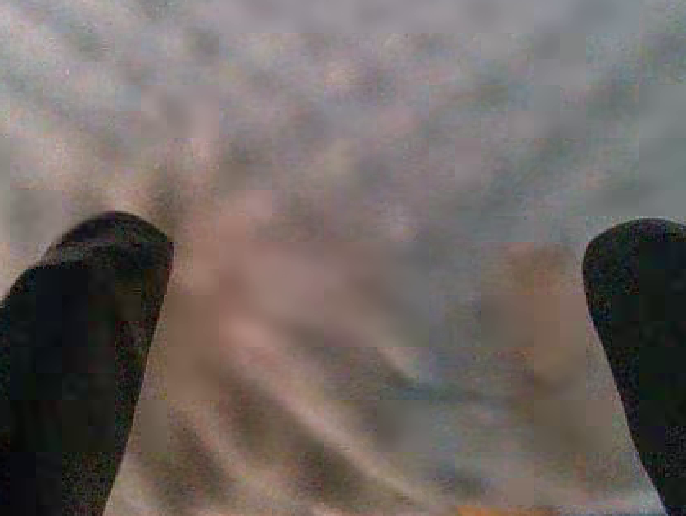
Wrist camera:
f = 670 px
depth from camera for pixel column 251, row 45
Approx. 0.189 m
For this image, is pixel column 460, row 12 less than 0.12 m away from the camera? (yes/no)
No
Camera-to-pixel column 640, row 375 range?
Approx. 0.088 m
If you measured from the camera, would pixel column 365, row 17 or pixel column 269, row 444 be closer?
Pixel column 269, row 444
Going by depth from the camera, is pixel column 611, row 280 the nearer one relative to pixel column 400, row 138? (yes/no)
Yes
How far apart are pixel column 269, row 444 and pixel column 400, row 138 in real space, point to point?
Approx. 0.082 m
